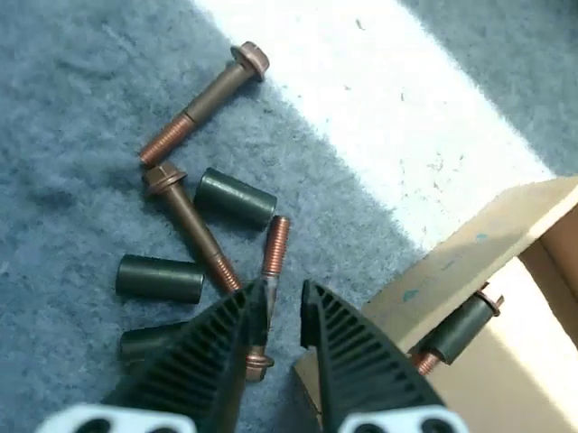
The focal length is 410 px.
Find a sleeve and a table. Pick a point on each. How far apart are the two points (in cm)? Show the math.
Sleeve: pixel (235, 198), depth ≈ 17.9 cm
Table: pixel (54, 134), depth ≈ 17.7 cm
Gap in the image plane ≈ 8.2 cm
Depth gap = 17.9 − 17.7 = 0.2 cm
Straight-line distance = √(gap in the image plane² + depth gap²) = √(8.2² + 0.2²) = 8.2 cm
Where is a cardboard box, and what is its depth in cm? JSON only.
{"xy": [452, 261], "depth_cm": 18.9}
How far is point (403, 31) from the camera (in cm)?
21.8
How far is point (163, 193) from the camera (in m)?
0.175
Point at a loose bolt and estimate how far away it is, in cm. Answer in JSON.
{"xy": [273, 242], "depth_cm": 19.1}
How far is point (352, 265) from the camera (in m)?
0.206
